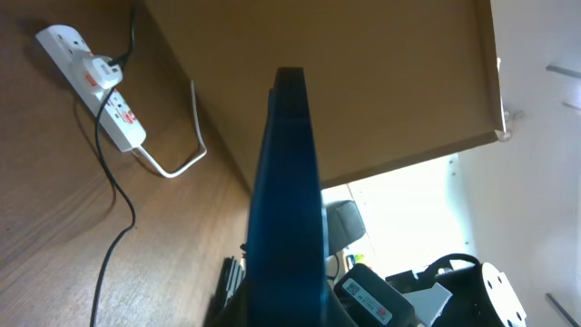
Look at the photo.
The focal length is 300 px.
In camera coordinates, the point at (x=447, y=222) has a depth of 2851 mm.
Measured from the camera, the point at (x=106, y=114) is 471 mm away.
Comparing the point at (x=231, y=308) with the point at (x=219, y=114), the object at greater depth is the point at (x=219, y=114).
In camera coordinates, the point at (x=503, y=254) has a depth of 2759 mm.
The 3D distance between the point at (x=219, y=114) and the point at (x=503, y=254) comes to 3071 mm.
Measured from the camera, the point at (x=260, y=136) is 925 mm away.
